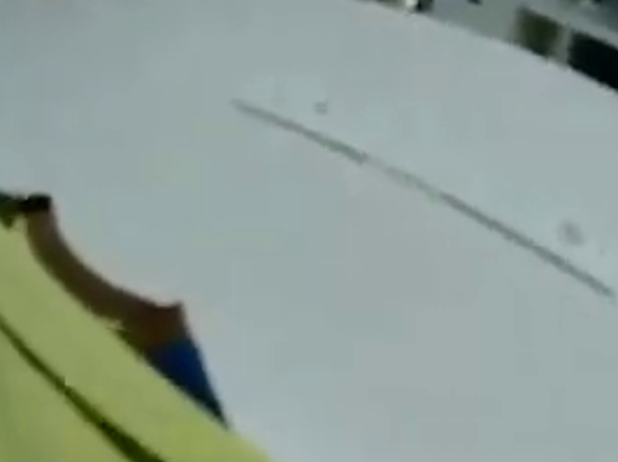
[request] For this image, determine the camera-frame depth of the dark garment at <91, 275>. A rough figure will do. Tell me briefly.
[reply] Around 19 centimetres.
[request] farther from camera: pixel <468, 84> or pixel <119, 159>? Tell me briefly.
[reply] It would be pixel <468, 84>.
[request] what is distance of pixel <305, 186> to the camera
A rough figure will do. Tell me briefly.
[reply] About 29 centimetres from the camera.
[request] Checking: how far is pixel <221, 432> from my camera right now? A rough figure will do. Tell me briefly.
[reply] 12 centimetres, roughly.
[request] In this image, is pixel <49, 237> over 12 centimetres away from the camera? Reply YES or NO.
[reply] YES
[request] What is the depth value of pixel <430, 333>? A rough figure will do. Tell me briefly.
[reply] It's 20 centimetres away.
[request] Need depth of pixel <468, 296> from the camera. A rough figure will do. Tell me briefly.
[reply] About 22 centimetres.
